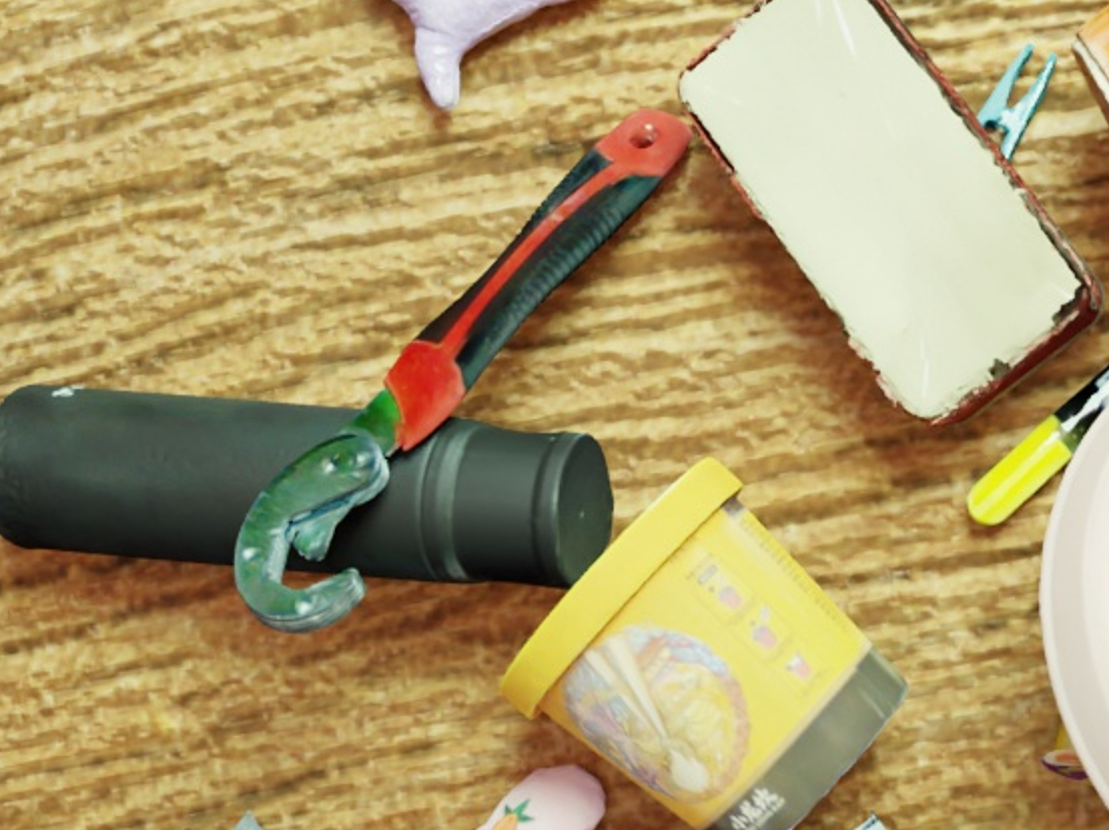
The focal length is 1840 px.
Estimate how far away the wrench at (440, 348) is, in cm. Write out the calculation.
Opposite edges: (638, 111), (265, 625)
Physical size across the view ≈ 23.7 cm
Size in the image = √((638 - 265)² + (625 - 111)²) = 635 px
Depth = focal length · physical size / size in the image = 1840 · 23.7 / 635 = 68.7 cm
